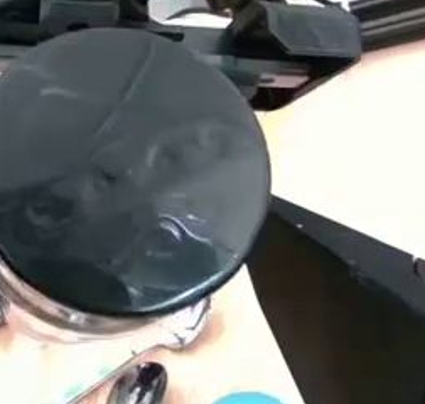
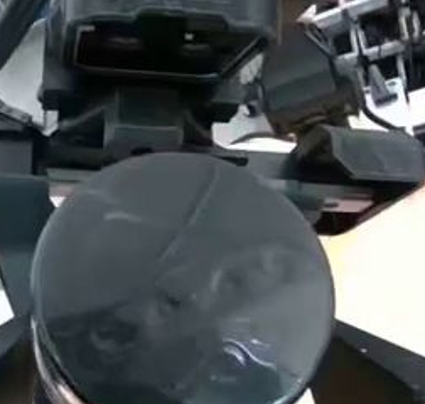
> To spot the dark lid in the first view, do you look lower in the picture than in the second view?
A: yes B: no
B
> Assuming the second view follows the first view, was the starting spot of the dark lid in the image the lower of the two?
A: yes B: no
B
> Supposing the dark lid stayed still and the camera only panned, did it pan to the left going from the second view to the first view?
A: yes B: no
B
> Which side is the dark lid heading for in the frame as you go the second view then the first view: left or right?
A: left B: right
A
